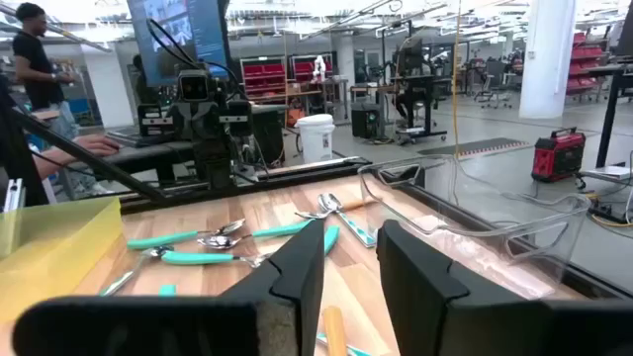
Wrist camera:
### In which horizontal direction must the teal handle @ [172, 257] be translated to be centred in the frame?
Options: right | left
right

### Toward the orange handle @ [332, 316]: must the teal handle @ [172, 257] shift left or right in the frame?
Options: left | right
right

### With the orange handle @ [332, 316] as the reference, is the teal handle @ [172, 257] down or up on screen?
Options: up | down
up

